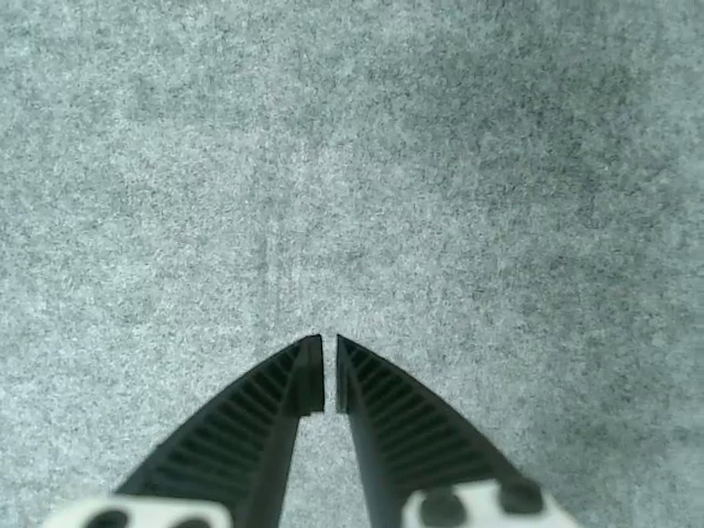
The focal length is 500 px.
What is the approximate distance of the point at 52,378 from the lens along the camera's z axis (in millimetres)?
249

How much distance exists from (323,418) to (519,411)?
96 millimetres

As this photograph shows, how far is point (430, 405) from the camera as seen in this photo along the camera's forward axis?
0.336 feet

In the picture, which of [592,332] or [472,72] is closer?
[472,72]

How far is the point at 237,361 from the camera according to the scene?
24.3 centimetres

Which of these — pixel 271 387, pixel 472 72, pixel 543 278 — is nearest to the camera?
pixel 271 387

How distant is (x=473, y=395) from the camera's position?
24.4cm

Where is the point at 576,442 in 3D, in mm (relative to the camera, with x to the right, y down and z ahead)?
(113, 88, 247)

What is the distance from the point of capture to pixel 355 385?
0.113 meters

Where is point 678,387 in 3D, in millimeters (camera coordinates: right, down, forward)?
(158, 59, 240)

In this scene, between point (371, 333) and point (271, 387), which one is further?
point (371, 333)

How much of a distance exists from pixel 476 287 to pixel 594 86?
9.8 centimetres

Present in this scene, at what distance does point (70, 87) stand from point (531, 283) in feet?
0.728

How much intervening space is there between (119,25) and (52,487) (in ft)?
0.766

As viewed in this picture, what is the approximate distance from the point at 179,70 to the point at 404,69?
95 millimetres

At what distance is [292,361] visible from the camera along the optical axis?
0.123 metres

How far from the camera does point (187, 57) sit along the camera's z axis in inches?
8.29

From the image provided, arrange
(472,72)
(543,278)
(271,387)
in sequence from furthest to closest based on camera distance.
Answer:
(543,278)
(472,72)
(271,387)

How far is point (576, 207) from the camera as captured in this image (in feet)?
0.726

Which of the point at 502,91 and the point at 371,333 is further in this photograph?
the point at 371,333

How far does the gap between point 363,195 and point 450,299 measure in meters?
0.064

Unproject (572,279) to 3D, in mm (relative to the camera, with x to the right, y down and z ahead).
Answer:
(102, 7, 229)

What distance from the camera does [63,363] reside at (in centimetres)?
24.7
